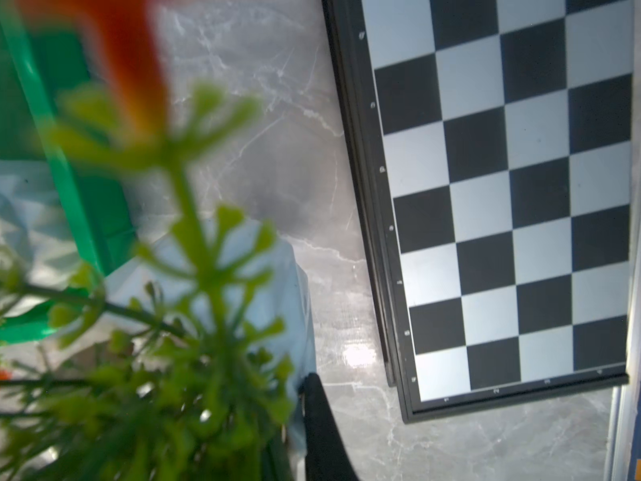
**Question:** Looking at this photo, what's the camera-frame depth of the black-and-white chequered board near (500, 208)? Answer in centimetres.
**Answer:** 18.2 centimeters

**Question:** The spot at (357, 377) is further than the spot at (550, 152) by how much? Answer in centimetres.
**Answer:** 7.0 centimeters

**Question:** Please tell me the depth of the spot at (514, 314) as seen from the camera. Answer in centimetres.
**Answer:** 19.9 centimeters

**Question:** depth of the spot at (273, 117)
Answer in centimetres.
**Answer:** 19.5 centimeters

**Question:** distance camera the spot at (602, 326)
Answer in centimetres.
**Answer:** 20.5 centimeters

